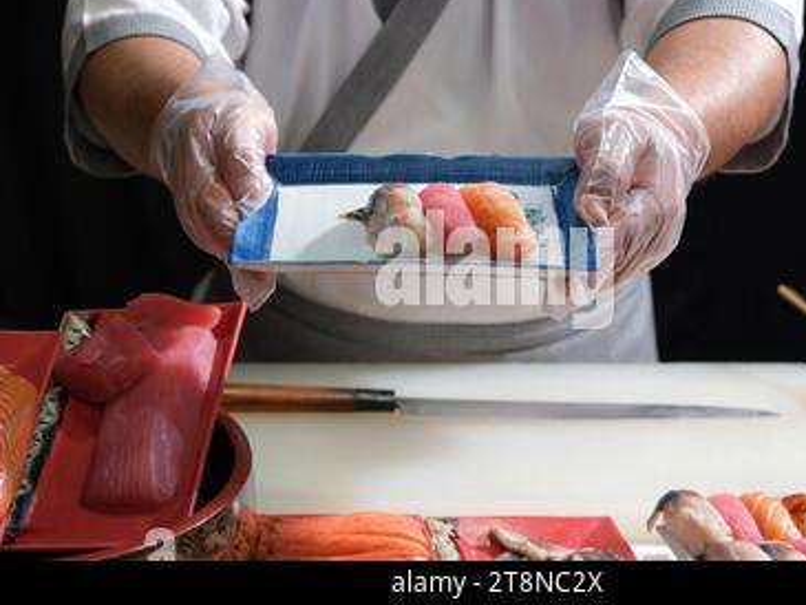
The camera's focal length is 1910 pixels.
| the red tray near (73, 464) observed depth | 4.0 feet |
| nearer to lens (the long sushi knife / the block of tuna near (155, 409)) | the block of tuna |
| greater camera distance (the sushi plate near (350, 186), the point at (789, 376)) | the point at (789, 376) |
| the clear plastic glove near (217, 162) depth from viewpoint | 4.1 feet |
| the point at (407, 327) observed depth | 5.3 feet |
| distance from camera to the point at (502, 202) | 3.9 feet |
| distance between the long sushi knife near (447, 407) and the clear plastic glove near (217, 162) | 1.3 feet |
| direct distance the red tray near (73, 464)–the sushi plate near (350, 186) | 0.8 feet |
